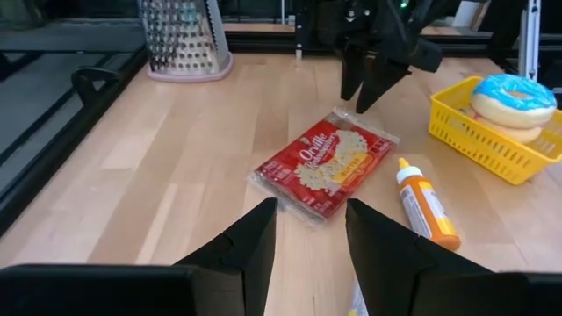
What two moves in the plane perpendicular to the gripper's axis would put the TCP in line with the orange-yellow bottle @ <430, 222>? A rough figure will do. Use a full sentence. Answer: The sideways and vertical offset from the gripper's axis to the orange-yellow bottle @ <430, 222> is 13 cm to the right and 9 cm down.
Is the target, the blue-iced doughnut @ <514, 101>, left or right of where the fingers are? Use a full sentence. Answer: The blue-iced doughnut @ <514, 101> lies to the gripper's right.
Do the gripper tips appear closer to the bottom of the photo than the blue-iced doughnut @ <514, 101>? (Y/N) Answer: Y.
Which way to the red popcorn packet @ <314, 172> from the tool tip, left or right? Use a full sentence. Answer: The red popcorn packet @ <314, 172> is positioned to the gripper's right.
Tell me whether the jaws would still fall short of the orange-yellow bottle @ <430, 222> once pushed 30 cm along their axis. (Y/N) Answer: N
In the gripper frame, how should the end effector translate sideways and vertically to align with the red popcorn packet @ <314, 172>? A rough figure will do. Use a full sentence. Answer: In the tool frame, pointing the fingers straight at the red popcorn packet @ <314, 172> calls for a shift of 3 cm to the right and 7 cm down.
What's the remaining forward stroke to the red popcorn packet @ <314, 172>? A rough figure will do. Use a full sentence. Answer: The approach-axis offset between the TCP and the red popcorn packet @ <314, 172> is 22 cm.
